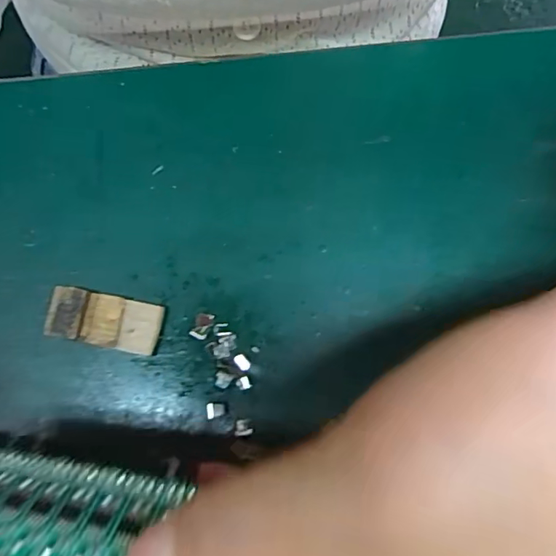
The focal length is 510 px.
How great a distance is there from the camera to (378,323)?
18.4 centimetres

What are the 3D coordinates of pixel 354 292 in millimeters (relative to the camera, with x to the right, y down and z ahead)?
(28, 5, 187)

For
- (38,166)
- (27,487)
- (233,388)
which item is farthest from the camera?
(38,166)

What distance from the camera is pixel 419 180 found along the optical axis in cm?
19.5

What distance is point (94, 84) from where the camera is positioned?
20.3 cm

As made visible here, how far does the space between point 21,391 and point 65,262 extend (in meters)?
0.048

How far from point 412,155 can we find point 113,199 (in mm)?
117

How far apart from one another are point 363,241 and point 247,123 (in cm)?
6.6

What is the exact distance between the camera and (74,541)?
11.6 centimetres

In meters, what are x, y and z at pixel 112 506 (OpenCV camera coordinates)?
(-0.038, 0.052, 0.120)

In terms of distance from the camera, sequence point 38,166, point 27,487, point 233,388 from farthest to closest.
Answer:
1. point 38,166
2. point 233,388
3. point 27,487

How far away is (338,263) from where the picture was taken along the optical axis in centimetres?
18.8

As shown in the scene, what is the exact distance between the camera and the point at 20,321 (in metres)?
0.188

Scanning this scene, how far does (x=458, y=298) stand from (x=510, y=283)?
0.020m

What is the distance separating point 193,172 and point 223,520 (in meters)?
0.136

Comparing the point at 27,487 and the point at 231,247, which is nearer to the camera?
the point at 27,487

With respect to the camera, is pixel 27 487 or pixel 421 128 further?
pixel 421 128

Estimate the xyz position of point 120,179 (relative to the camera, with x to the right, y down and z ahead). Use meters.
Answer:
(-0.060, -0.038, 0.196)

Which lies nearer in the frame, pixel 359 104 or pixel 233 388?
pixel 233 388

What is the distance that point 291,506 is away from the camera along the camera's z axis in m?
0.084

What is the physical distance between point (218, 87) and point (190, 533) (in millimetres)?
165

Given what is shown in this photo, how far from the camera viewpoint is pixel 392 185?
0.194 meters

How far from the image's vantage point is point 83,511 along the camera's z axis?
12.0 cm
